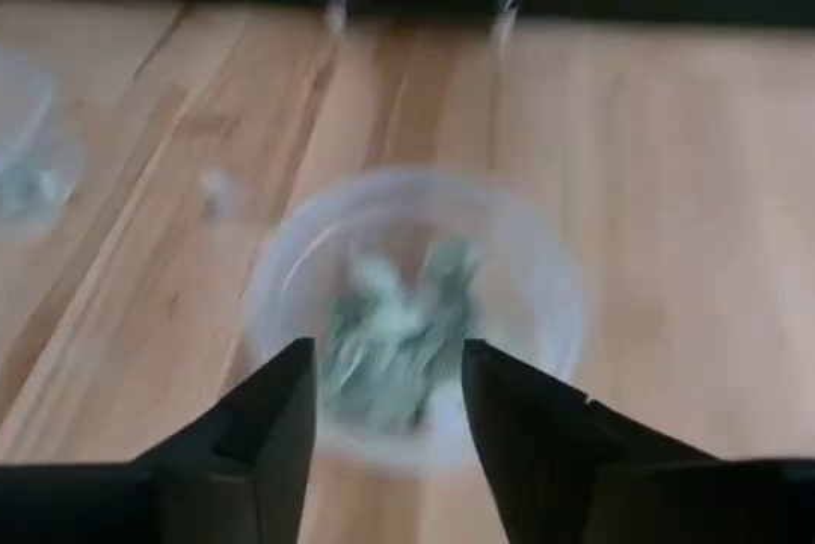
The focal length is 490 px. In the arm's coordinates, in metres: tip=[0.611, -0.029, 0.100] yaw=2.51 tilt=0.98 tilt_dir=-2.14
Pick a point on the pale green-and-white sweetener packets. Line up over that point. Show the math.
Pale green-and-white sweetener packets: at (409, 327)
Where the gripper would land: (399, 459)
Error right in the picture ~ 0.006 m
Error up in the picture ~ 0.048 m
Picture right, in the arm's axes = (cos(yaw), sin(yaw)) = (cos(2.51), sin(2.51)) = (-0.807, 0.590)
Picture up, in the arm's axes = (-sin(yaw), cos(yaw)) = (-0.590, -0.807)
Move = error right * picture right + error up * picture up = 0.006 * (-0.807, 0.590) + 0.048 * (-0.590, -0.807) = (-0.033, -0.035) m
Target = tip + move = (0.611, -0.029) + (-0.033, -0.035) = (0.578, -0.064) m
Distance to move = sqrt((-0.033)**2 + (-0.035)**2) = 0.048 m
Lined up already (within 0.02 m)? 0.048 >= 0.02, so no
